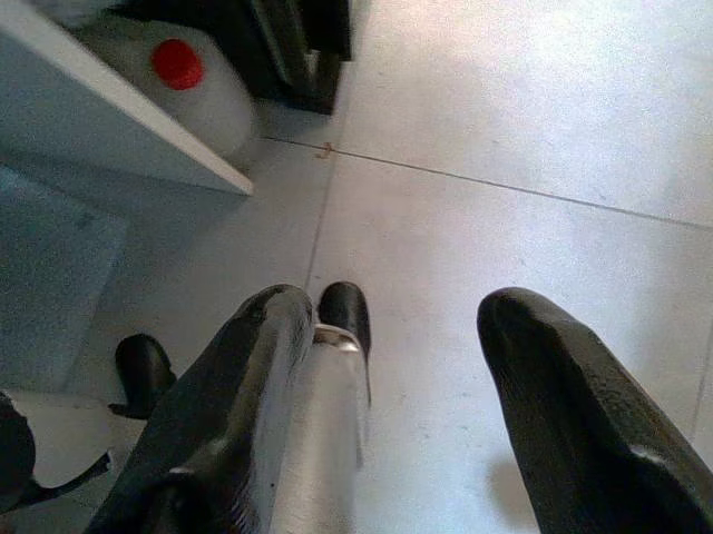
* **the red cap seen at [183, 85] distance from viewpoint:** 0.426 m
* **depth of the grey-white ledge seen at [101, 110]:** 0.318 m
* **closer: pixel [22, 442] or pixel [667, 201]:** pixel [22, 442]
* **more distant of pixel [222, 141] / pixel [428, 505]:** pixel [428, 505]
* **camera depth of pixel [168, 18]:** 0.437 m
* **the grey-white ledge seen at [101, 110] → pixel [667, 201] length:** 0.695 m
